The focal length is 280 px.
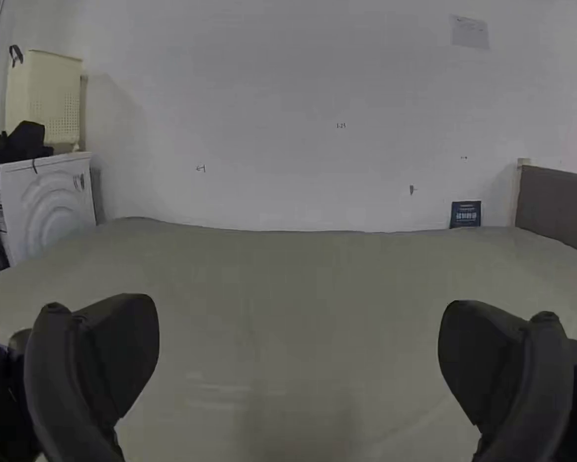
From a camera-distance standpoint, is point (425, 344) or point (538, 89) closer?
point (425, 344)

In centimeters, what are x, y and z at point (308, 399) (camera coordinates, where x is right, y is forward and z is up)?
(2.7, 40.6, -27.4)

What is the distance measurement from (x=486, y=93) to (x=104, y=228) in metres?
1.908

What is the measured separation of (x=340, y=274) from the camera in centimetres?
81.7

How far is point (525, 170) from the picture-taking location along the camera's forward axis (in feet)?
3.292

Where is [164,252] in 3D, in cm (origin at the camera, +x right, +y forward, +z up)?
(-43.0, 92.9, -8.9)

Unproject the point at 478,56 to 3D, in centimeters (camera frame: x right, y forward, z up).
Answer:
(93.2, 95.8, 80.3)

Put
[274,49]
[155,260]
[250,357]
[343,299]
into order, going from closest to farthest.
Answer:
[250,357]
[343,299]
[155,260]
[274,49]

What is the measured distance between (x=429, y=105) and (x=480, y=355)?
129.9 centimetres

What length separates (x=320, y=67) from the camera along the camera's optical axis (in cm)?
105.3

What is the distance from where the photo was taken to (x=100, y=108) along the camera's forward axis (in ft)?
3.896

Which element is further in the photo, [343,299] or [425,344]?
[343,299]

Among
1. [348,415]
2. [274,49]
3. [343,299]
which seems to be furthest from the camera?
[274,49]

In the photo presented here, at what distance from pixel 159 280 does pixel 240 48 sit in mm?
1002

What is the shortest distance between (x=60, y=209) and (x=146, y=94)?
2.246 ft

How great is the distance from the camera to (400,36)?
97.5 cm

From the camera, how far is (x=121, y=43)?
3.495ft

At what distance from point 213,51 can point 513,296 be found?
1456 mm

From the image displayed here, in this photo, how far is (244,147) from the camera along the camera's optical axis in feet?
3.899

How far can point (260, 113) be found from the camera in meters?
1.135

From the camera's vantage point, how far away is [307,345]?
20.99 inches

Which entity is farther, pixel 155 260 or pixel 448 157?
pixel 448 157

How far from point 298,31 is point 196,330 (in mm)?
1183
